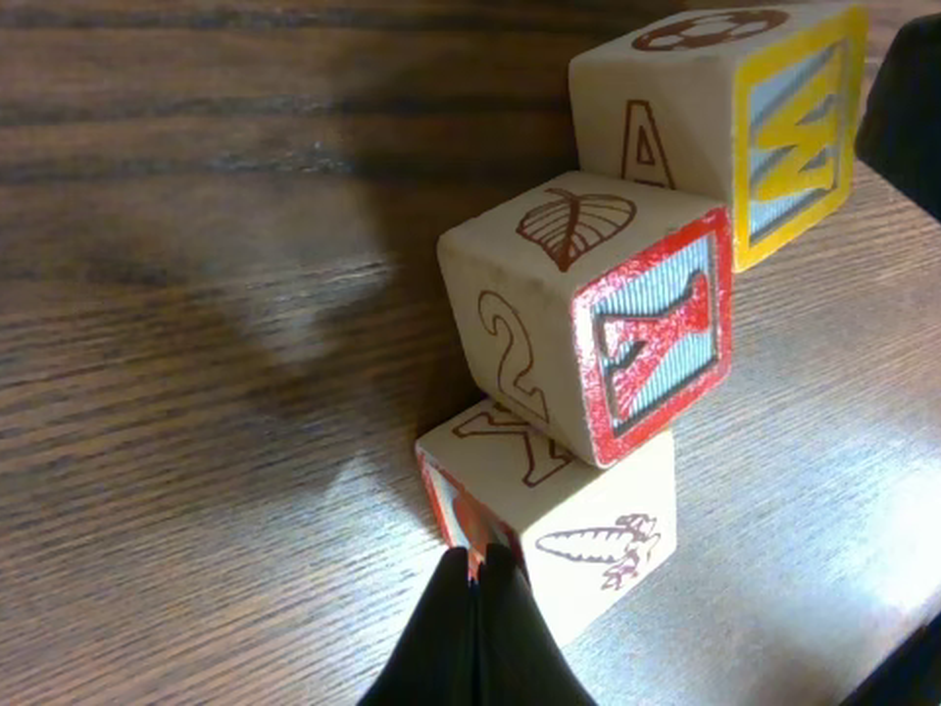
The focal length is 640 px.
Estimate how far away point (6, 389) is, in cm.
7.1
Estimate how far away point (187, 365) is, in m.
0.082
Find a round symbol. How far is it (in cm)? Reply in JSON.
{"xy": [722, 28], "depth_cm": 9.2}
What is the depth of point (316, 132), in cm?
8.1
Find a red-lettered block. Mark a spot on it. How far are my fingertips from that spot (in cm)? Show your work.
Where the fingertips would meet: pixel (477, 579), depth ≈ 9.5 cm
Red-lettered block: pixel (587, 271), depth ≈ 7.9 cm
Ahead = object depth - fingertip depth = 7.9 - 9.5 = -1.6 cm
Right of the fingertips ≈ 1.4 cm
Down from the fingertips ≈ -4.4 cm
Total distance = √(ahead² + right² + down²) = √((-1.6)² + 1.4² + (-4.4)²) = 4.9 cm
